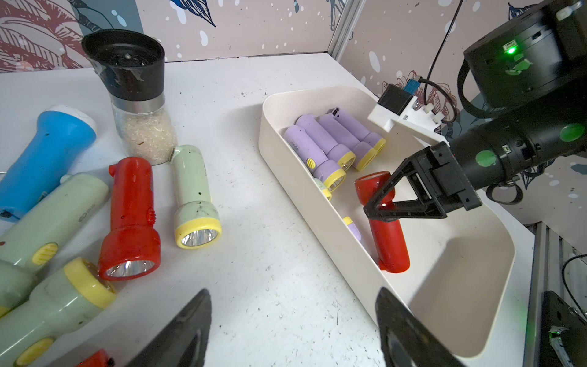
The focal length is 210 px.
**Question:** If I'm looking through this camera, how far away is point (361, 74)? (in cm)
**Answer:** 70.0 centimetres

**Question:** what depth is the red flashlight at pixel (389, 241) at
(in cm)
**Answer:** 25.5 centimetres

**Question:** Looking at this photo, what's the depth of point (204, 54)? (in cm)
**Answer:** 47.3 centimetres

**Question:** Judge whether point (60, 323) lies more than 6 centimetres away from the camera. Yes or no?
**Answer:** yes

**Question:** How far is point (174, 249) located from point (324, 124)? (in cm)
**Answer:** 29.9 centimetres

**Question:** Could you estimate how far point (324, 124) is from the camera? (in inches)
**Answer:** 15.2 inches

